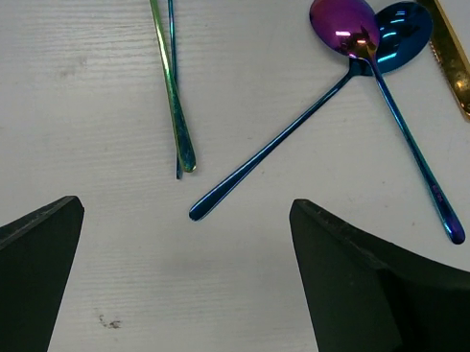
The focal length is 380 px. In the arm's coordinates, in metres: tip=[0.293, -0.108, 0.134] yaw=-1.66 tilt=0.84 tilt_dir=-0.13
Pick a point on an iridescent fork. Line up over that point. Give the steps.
Iridescent fork: at (166, 61)
Spot straight below the gripper: (184, 180)
Error right in the image ≈ -0.013 m
Error up in the image ≈ 0.083 m
Image right, in the arm's axes = (cos(yaw), sin(yaw)) = (cos(-1.66), sin(-1.66)) = (-0.089, -0.996)
Image up, in the arm's axes = (-sin(yaw), cos(yaw)) = (0.996, -0.089)
Move = error right × image right + error up × image up = -0.013 × (-0.089, -0.996) + 0.083 × (0.996, -0.089) = (0.084, 0.006) m
Goal = tip + move = (0.293, -0.108) + (0.084, 0.006) = (0.377, -0.102) m
Distance to move = √(0.084² + 0.006²) = 0.084 m
Lined up to begin with (within 0.02 m)? 0.084 ≥ 0.02, so no
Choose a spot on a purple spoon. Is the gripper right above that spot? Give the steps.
Purple spoon: at (343, 16)
Spot straight below the gripper: (184, 180)
Error right in the image ≈ 0.105 m
Error up in the image ≈ 0.111 m
Image right, in the arm's axes = (cos(yaw), sin(yaw)) = (cos(-1.66), sin(-1.66)) = (-0.089, -0.996)
Image up, in the arm's axes = (-sin(yaw), cos(yaw)) = (0.996, -0.089)
Move = error right × image right + error up × image up = 0.105 × (-0.089, -0.996) + 0.111 × (0.996, -0.089) = (0.101, -0.114) m
Goal = tip + move = (0.293, -0.108) + (0.101, -0.114) = (0.394, -0.222) m
Distance to move = √(0.101² + (-0.114)²) = 0.152 m
Lined up (within 0.02 m)? 0.152 ≥ 0.02, so no
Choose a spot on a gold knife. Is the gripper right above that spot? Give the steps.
Gold knife: at (464, 85)
Spot straight below the gripper: (184, 180)
Error right in the image ≈ 0.199 m
Error up in the image ≈ 0.068 m
Image right, in the arm's axes = (cos(yaw), sin(yaw)) = (cos(-1.66), sin(-1.66)) = (-0.089, -0.996)
Image up, in the arm's axes = (-sin(yaw), cos(yaw)) = (0.996, -0.089)
Move = error right × image right + error up × image up = 0.199 × (-0.089, -0.996) + 0.068 × (0.996, -0.089) = (0.050, -0.204) m
Goal = tip + move = (0.293, -0.108) + (0.050, -0.204) = (0.343, -0.312) m
Distance to move = √(0.050² + (-0.204)²) = 0.210 m
Lined up (within 0.02 m)? 0.210 ≥ 0.02, so no
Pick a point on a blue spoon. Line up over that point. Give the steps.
Blue spoon: at (403, 31)
Spot straight below the gripper: (184, 180)
Error right in the image ≈ 0.141 m
Error up in the image ≈ 0.099 m
Image right, in the arm's axes = (cos(yaw), sin(yaw)) = (cos(-1.66), sin(-1.66)) = (-0.089, -0.996)
Image up, in the arm's axes = (-sin(yaw), cos(yaw)) = (0.996, -0.089)
Move = error right × image right + error up × image up = 0.141 × (-0.089, -0.996) + 0.099 × (0.996, -0.089) = (0.086, -0.149) m
Goal = tip + move = (0.293, -0.108) + (0.086, -0.149) = (0.379, -0.257) m
Distance to move = √(0.086² + (-0.149)²) = 0.172 m
Lined up to begin with (within 0.02 m)? 0.172 ≥ 0.02, so no
